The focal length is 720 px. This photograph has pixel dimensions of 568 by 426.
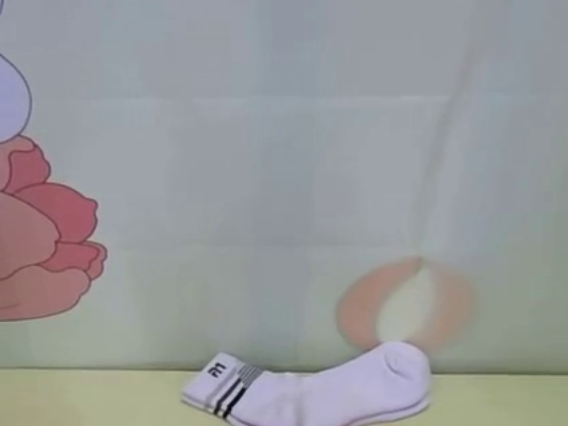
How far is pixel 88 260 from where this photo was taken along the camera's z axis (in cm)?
66.3

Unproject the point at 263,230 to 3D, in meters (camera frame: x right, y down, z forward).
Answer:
(-0.019, 0.018, 0.656)

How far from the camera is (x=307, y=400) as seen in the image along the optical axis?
676 mm

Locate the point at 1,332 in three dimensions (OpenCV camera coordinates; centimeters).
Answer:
(-29.1, 13.6, 71.2)

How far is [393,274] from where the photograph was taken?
710 mm

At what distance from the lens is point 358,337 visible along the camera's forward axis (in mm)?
752

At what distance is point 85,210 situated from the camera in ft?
2.08

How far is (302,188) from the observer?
0.64 metres

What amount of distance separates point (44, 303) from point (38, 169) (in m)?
0.17

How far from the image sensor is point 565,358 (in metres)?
0.79

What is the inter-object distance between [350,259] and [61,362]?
0.33 metres

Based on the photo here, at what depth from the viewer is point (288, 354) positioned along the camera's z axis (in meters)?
0.75

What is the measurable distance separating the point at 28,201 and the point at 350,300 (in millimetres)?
329

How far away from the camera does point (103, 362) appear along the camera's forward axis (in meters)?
0.73

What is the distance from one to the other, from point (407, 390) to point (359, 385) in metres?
0.05

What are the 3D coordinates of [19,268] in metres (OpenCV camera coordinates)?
(-0.249, 0.057, 0.660)
